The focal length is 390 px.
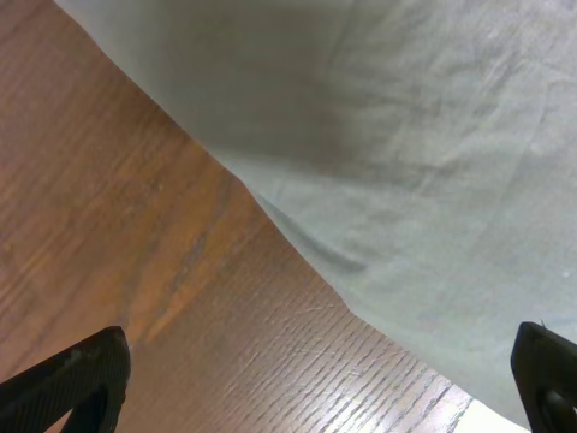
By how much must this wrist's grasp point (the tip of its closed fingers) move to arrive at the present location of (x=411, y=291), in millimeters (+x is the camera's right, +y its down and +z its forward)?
(54, 3, 95)

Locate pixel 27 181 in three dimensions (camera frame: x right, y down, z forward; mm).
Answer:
(-163, -22, 255)

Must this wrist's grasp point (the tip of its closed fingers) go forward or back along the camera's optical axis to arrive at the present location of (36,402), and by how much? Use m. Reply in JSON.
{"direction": "back", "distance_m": 0.021}

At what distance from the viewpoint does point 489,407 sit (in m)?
0.202

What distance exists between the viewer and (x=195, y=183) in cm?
24.1

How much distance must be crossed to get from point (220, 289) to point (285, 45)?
0.142m

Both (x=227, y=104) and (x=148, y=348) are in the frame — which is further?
(x=148, y=348)

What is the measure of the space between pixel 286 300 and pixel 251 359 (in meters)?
0.042

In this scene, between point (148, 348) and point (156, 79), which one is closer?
point (156, 79)

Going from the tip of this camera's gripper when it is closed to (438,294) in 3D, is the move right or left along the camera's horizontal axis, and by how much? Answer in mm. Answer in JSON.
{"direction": "right", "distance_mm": 67}

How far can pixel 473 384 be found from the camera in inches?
7.78

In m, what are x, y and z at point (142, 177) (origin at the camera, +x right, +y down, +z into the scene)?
(-0.089, -0.024, 0.245)

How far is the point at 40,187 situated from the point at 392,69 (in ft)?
0.730

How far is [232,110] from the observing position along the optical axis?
0.646ft

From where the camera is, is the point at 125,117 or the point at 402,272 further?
the point at 125,117

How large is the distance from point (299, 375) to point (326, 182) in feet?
0.395

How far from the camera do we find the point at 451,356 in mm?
194

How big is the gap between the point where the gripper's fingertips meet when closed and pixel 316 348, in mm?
143

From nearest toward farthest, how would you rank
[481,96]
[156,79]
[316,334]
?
[481,96] < [156,79] < [316,334]

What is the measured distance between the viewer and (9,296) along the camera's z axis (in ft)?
0.854

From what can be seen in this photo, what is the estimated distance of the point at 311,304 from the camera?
0.231m

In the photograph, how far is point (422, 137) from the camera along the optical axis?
18.0 centimetres

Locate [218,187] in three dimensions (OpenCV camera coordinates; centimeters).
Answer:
(-4.2, -1.8, 23.9)

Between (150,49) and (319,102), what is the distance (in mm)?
93

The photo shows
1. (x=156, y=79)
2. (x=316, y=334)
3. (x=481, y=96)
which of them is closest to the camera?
(x=481, y=96)

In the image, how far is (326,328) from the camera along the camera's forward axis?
0.230m

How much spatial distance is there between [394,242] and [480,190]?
0.048 metres
